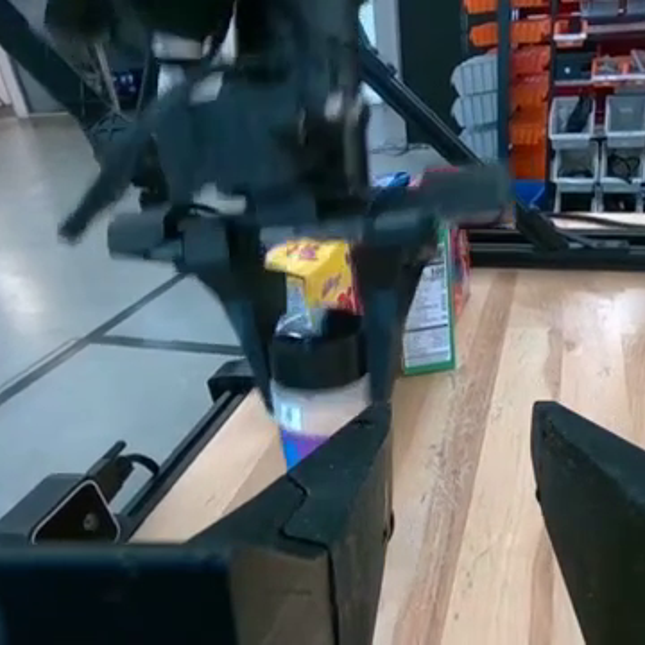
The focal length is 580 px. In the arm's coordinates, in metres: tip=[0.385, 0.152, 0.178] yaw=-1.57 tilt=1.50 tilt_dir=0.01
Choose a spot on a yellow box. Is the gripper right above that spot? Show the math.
Yellow box: at (307, 275)
Where the gripper would land: below the image
Offset right in the image ≈ -0.071 m
Offset up in the image ≈ 0.222 m
Image right, in the arm's axes = (cos(yaw), sin(yaw)) = (cos(-1.57), sin(-1.57)) = (0.001, -1.000)
Image up, in the arm's axes = (-sin(yaw), cos(yaw)) = (1.000, 0.001)
Move = offset right × image right + offset up × image up = -0.071 × (0.001, -1.000) + 0.222 × (1.000, 0.001) = (0.222, 0.071) m
Goal = tip + move = (0.385, 0.152) + (0.222, 0.071) = (0.607, 0.223) m
Length of the move = √(0.222² + 0.071²) = 0.233 m
Lined up (within 0.02 m)? 0.233 ≥ 0.02, so no
